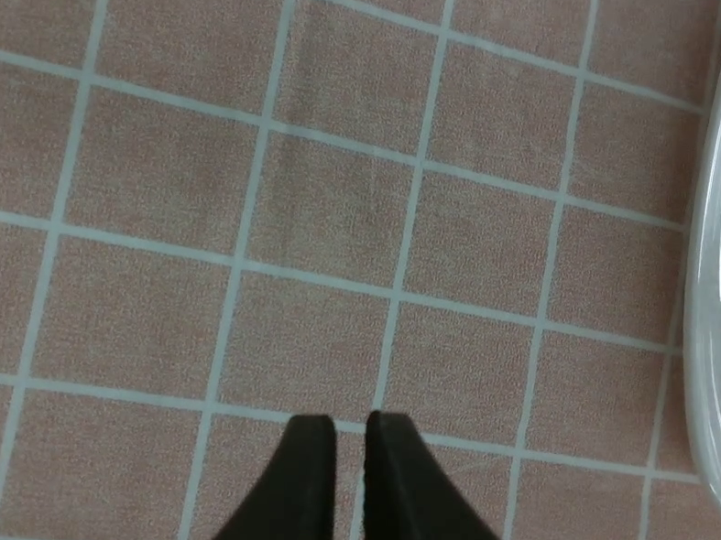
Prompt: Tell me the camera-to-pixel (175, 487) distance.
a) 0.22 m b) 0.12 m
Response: a

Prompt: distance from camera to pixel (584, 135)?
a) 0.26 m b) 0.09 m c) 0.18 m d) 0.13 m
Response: a

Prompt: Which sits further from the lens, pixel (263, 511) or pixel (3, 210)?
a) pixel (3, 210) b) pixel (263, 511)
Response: a

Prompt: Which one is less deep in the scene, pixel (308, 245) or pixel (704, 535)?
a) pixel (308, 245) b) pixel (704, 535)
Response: a

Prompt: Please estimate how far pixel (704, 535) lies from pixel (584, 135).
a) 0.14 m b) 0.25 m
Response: a

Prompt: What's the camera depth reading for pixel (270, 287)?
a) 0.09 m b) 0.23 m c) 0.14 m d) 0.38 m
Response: b

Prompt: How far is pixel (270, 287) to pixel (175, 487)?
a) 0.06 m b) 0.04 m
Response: a

